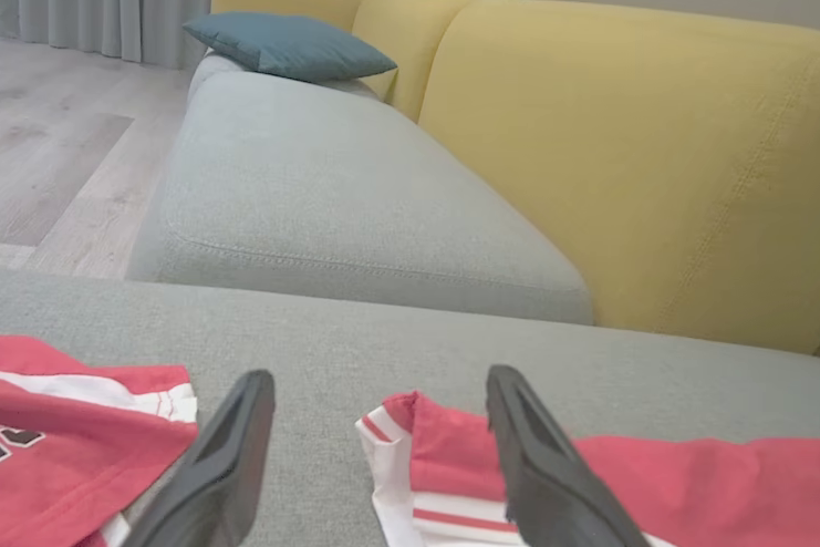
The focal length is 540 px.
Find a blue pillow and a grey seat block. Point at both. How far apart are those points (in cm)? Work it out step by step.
Blue pillow: at (294, 47), depth ~ 148.7 cm
Grey seat block: at (319, 205), depth ~ 62.7 cm
Difference in the image plane ~ 67.3 cm
Depth difference = 148.7 - 62.7 = 86.0 cm
Distance = sqrt(difference in the image plane**2 + depth difference**2) = sqrt(67.3**2 + 86.0**2) = 109.2 cm
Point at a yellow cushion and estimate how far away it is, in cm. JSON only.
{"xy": [708, 146], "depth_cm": 60.2}
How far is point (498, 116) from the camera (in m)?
1.08
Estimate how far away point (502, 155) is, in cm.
104.2
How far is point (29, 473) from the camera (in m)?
0.19
